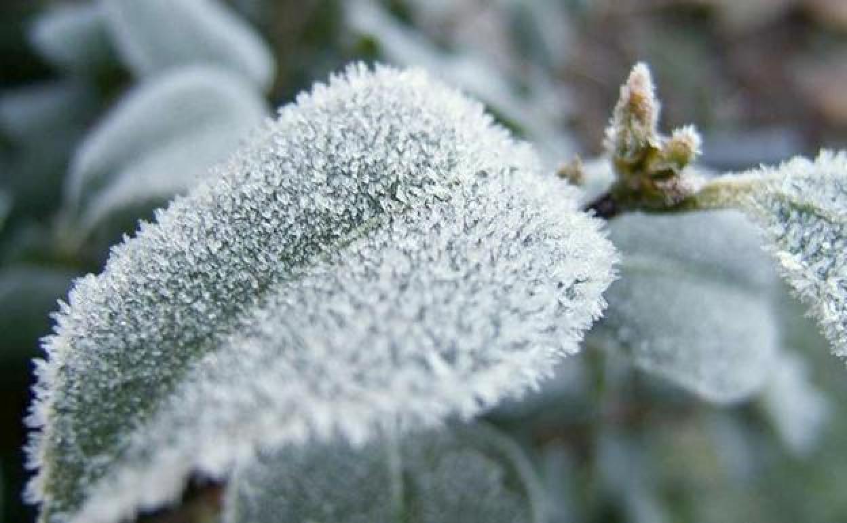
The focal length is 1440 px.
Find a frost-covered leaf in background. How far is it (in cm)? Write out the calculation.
Pixel: (159, 145)
Opposite edges: (65, 212), (243, 81)
Span in the image = sqrt((243 - 65)**2 + (212 - 81)**2) = 221 px
Physical span ~ 2.2 cm
Depth = focal length * physical span / span in the image = 1440 * 2.2 / 221 = 14.3 cm
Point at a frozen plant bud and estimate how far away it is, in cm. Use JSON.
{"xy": [634, 118], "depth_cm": 10.6}
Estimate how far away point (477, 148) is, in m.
0.10
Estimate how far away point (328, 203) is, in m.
0.10
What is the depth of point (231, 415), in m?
0.08
